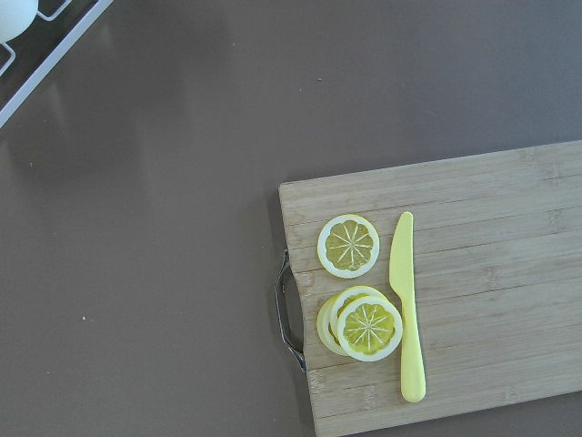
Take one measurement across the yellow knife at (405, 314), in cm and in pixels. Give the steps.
Real size ≈ 16.6 cm
Edge pixels: (399, 219), (412, 401)
Size in the image = √((412 - 399)² + (401 - 219)²) = 182 px
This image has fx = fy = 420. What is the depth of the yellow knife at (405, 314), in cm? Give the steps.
Distance from the camera = focal length × real size / size in the image = 420 × 16.6 / 182 = 38.3 cm
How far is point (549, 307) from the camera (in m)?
0.401
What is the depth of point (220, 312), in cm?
39.8
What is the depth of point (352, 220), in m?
0.391
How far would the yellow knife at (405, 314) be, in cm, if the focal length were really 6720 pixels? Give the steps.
Distance from the camera = focal length × real size / size in the image = 6720 × 16.6 / 182 = 612.9 cm
